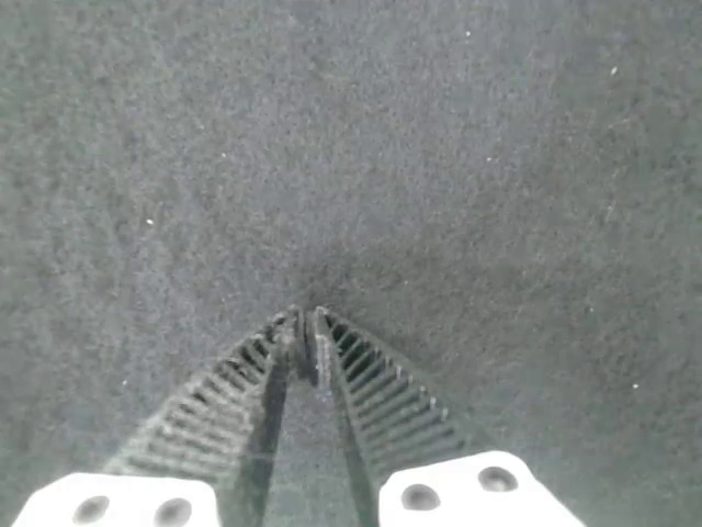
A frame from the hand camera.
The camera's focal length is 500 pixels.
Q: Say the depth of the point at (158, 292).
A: 5.0 inches.
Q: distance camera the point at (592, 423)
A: 5.4 inches.
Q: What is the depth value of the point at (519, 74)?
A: 4.8 inches.
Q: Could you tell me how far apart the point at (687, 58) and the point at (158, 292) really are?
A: 5.7 inches.
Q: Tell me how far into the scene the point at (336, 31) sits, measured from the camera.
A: 4.7 inches.
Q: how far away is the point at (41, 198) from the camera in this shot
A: 4.9 inches.
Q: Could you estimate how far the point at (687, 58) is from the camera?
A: 4.8 inches.
